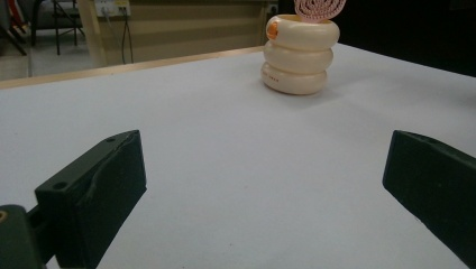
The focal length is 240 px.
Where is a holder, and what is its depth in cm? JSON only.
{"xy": [299, 54], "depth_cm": 32.9}
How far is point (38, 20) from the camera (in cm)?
268.5
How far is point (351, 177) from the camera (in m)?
0.220
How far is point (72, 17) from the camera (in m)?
2.639
